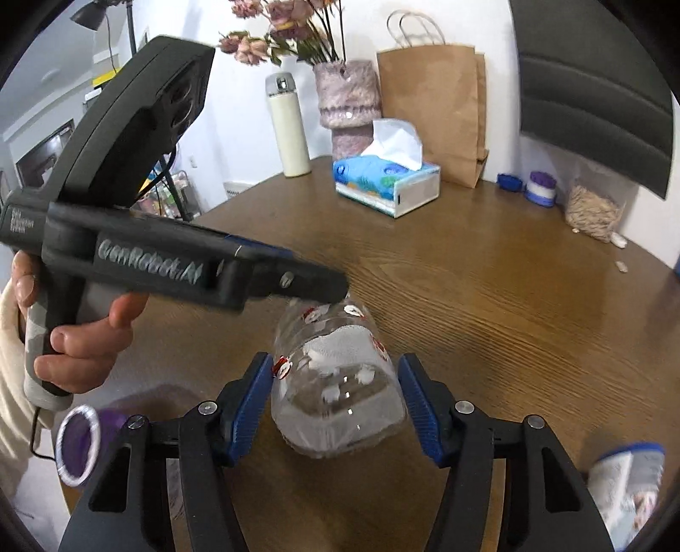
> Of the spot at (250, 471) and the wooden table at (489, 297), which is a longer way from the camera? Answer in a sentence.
From the camera's viewpoint, the farther of the spot at (250, 471) and the wooden table at (489, 297) is the wooden table at (489, 297).
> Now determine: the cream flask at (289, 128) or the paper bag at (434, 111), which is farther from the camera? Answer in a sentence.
Checking the cream flask at (289, 128) against the paper bag at (434, 111), the farther from the camera turns out to be the cream flask.
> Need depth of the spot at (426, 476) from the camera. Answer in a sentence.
The spot at (426, 476) has a depth from the camera of 11.6 cm.
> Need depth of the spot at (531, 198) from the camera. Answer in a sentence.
The camera sees the spot at (531, 198) at a depth of 33.9 cm.
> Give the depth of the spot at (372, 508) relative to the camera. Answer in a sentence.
The estimated depth of the spot at (372, 508) from the camera is 10.7 cm.
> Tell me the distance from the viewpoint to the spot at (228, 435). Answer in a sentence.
Looking through the camera, the spot at (228, 435) is about 6.4 cm away.
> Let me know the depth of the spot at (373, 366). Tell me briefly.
The scene depth at the spot at (373, 366) is 9.9 cm.
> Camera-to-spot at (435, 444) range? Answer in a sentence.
Measured from the camera, the spot at (435, 444) is 6.4 cm away.
